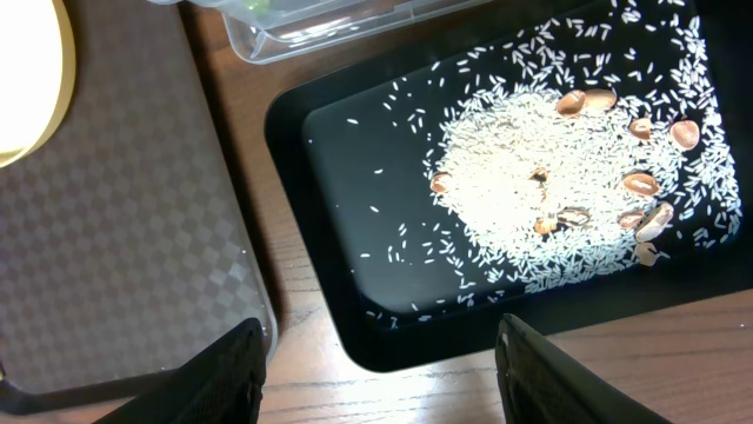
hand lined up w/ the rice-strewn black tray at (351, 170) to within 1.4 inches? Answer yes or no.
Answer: Yes.
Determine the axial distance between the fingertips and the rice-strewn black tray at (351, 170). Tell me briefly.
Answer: 7.1 inches ahead.
